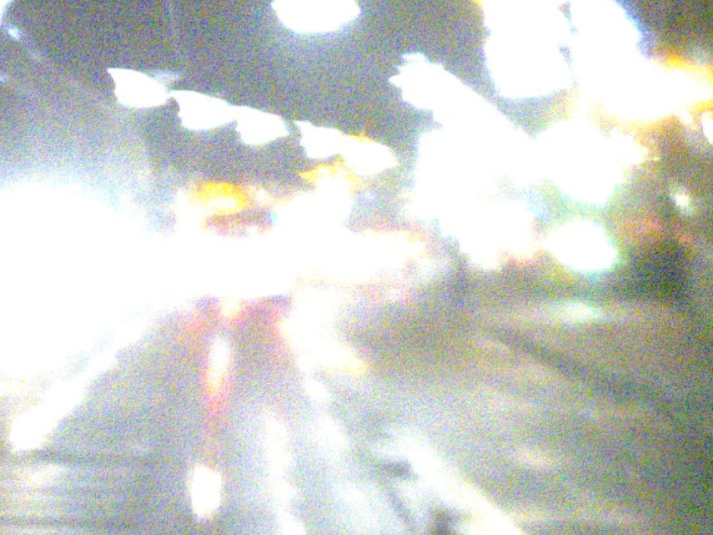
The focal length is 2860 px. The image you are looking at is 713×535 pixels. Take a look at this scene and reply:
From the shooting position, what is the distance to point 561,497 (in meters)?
18.2

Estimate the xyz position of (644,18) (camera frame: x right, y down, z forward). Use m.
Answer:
(6.78, -5.81, 67.56)

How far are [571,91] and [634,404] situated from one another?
131ft

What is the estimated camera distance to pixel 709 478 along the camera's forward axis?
20043 mm

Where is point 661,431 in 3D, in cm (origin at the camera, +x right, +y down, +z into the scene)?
(268, 143, 2526)

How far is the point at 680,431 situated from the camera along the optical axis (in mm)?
25078

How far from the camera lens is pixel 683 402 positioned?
26240mm

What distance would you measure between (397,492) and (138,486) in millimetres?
1644

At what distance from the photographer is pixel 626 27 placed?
222ft

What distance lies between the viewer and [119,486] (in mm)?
17818

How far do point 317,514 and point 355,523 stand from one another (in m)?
0.34

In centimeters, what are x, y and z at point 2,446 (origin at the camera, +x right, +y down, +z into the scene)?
(-253, 127, 2036)

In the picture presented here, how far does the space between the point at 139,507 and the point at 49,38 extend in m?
19.3

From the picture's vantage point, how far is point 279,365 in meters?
53.4

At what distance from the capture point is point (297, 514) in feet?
53.9

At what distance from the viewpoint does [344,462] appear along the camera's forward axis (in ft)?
65.5

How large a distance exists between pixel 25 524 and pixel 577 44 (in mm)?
52845
